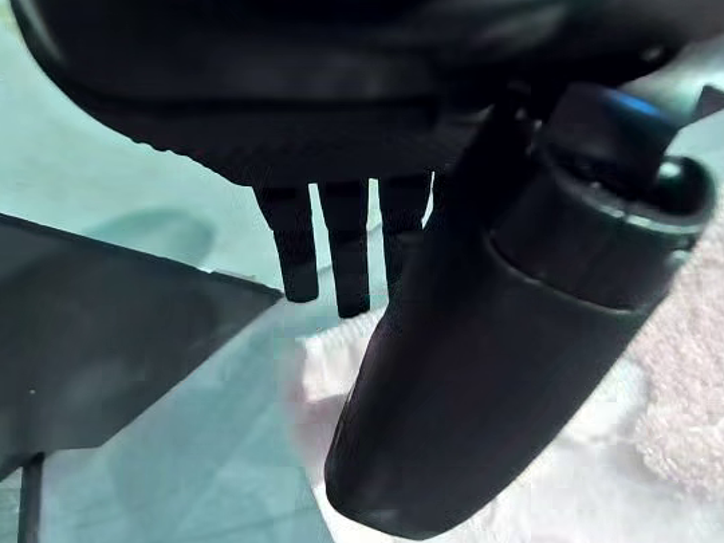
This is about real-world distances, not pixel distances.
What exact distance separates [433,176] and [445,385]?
47 millimetres

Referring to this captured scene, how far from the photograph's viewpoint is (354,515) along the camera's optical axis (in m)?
0.081

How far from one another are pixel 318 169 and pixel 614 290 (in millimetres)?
53

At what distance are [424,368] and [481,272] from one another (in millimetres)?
19

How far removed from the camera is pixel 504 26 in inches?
1.71

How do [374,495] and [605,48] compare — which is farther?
[374,495]

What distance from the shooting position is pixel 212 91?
0.174 feet

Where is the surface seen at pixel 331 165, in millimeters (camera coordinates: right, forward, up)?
(-6, 75, 19)

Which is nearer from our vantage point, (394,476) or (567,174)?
(567,174)

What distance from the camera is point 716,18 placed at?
41 millimetres

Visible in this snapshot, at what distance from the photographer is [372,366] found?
7.3 centimetres

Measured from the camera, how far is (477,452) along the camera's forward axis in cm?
6.3

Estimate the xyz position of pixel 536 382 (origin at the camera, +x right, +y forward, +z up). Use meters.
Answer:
(0.025, 0.056, -0.016)

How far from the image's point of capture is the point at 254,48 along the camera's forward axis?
0.048 metres

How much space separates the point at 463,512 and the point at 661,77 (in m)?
0.073

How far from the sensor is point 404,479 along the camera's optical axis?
0.071 meters

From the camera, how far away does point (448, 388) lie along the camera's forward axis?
0.061 m

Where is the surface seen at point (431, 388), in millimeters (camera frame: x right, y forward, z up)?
(11, 63, -18)

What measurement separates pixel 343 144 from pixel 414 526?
0.231 ft
